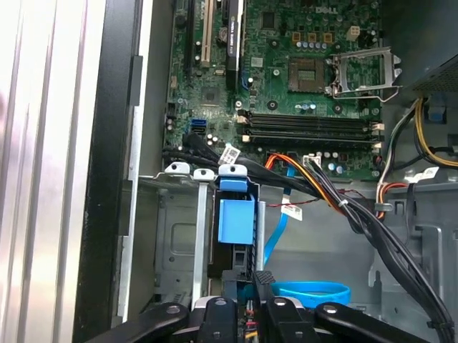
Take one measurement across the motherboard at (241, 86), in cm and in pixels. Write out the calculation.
Real size ≈ 22.6 cm
Endpoints: (168, 85), (372, 90)
Size in the image = √((372 − 168)² + (90 − 85)²) = 204 px
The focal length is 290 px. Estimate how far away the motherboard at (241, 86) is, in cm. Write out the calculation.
Depth = focal length × real size ÷ size in the image = 290 × 22.6 ÷ 204 = 32.1 cm
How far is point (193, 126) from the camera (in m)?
0.315
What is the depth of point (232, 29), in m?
0.259
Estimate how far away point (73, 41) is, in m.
0.353
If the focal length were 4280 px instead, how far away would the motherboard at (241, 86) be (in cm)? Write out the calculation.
Depth = focal length × real size ÷ size in the image = 4280 × 22.6 ÷ 204 = 474.2 cm
